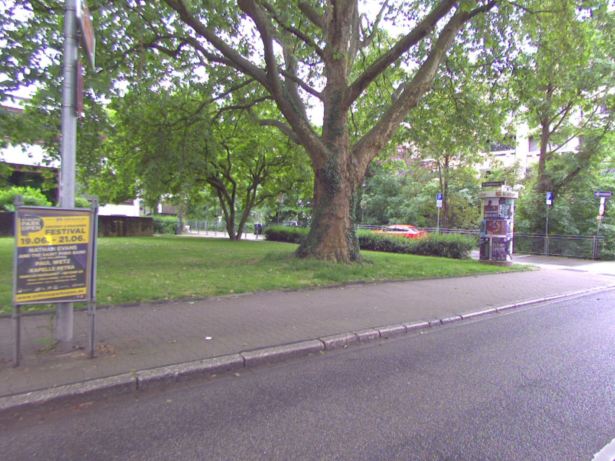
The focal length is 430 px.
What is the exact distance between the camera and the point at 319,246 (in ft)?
39.9

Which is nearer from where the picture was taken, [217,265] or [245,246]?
[217,265]

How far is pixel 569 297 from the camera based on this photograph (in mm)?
10151

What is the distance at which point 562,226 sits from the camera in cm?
2669

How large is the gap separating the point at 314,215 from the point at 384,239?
11.3m

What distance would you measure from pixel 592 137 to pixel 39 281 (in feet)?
87.8

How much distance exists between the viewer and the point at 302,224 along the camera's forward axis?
43.0ft

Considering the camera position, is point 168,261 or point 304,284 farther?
point 168,261

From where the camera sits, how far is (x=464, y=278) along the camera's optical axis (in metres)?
12.2

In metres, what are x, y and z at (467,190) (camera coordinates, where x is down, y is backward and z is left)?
(-3.31, -36.80, -13.88)

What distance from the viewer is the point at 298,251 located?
40.5 ft

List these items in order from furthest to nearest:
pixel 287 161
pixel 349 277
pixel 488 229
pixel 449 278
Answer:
pixel 287 161, pixel 488 229, pixel 449 278, pixel 349 277

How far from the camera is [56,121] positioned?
12.1m

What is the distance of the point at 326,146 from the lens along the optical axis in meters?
12.0

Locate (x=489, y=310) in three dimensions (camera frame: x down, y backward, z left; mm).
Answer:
(1477, -8160, -3510)

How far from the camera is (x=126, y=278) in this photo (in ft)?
28.3

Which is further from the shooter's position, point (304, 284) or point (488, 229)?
point (488, 229)

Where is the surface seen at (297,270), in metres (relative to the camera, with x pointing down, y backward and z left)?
(0.97, -10.81, 0.25)

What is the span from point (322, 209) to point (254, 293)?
453cm

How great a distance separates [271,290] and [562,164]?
23.9m

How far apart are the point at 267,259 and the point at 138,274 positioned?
12.2ft

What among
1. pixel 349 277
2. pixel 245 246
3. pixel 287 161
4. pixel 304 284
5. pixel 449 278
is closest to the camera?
pixel 304 284

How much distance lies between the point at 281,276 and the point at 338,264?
217cm
